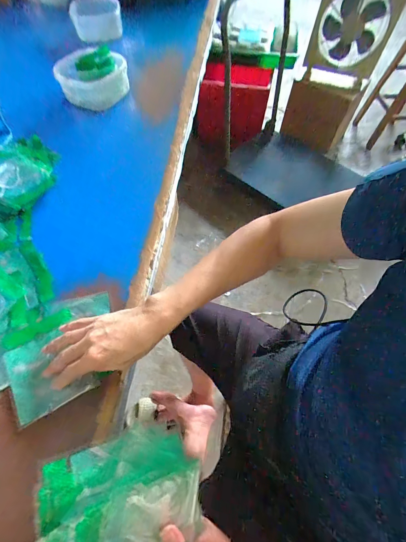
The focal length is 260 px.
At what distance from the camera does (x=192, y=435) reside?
0.785 metres

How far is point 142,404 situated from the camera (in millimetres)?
965

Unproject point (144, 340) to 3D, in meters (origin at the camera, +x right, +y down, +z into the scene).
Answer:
(-0.076, 0.089, 0.343)

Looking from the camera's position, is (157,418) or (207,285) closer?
(207,285)

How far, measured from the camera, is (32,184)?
0.552m

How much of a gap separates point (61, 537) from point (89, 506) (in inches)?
1.20

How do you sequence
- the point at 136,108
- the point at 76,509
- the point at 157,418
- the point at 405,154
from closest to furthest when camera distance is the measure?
the point at 76,509
the point at 136,108
the point at 157,418
the point at 405,154

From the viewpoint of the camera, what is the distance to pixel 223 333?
0.645 meters

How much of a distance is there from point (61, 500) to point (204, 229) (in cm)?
123.6

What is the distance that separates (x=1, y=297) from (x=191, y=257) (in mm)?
894

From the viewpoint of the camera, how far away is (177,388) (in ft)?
3.433

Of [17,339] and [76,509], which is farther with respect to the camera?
[17,339]

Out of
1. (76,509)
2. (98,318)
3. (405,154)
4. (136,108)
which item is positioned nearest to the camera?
(76,509)

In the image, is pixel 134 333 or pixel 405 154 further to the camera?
pixel 405 154

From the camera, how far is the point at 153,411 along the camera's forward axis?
94.5 centimetres

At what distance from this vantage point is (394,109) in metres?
1.351

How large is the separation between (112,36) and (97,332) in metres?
1.239

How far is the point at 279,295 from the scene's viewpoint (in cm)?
118.0

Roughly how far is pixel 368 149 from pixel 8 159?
1859mm

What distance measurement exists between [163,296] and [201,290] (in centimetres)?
5.2

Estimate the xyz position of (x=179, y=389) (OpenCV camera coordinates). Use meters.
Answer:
(-0.093, 0.468, 1.047)

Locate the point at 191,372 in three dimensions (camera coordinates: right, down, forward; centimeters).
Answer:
(-4.1, 35.9, 93.9)

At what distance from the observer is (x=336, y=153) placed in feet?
5.647
